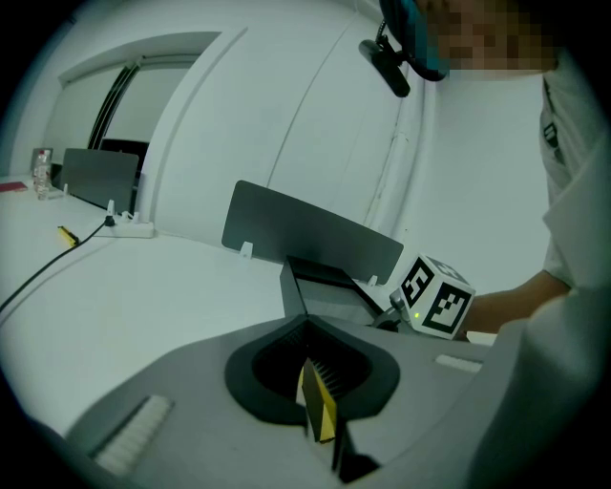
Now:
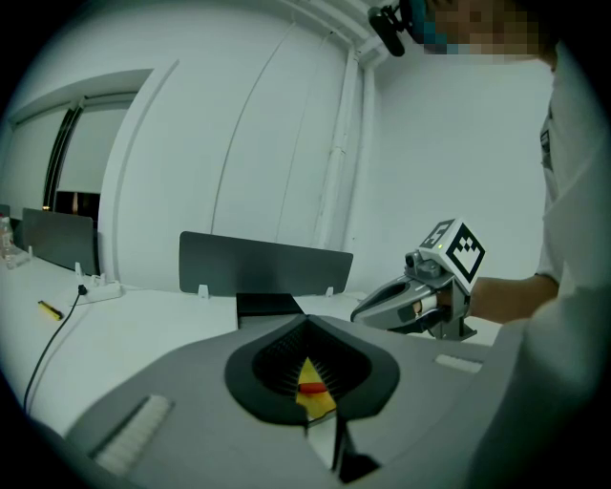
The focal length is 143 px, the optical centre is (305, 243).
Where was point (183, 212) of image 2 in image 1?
[240, 166]
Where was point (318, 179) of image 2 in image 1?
[379, 161]
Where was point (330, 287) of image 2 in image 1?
[375, 276]
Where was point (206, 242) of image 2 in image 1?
[263, 195]
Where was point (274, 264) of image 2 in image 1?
[328, 235]
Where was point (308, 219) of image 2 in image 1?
[364, 200]
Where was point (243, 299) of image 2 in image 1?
[297, 262]
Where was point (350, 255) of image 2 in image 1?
[401, 246]
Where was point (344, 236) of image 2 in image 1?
[395, 225]
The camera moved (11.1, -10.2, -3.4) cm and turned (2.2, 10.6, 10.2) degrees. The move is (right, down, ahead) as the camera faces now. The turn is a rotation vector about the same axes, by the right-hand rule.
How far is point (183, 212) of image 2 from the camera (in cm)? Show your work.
Match in image 1: (240, 166)
Lens distortion: too large to triangulate
Depth: about 49.3 cm
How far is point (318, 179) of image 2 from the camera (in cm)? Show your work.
Match in image 1: (379, 161)
Lens distortion: too large to triangulate
Depth: about 76.2 cm
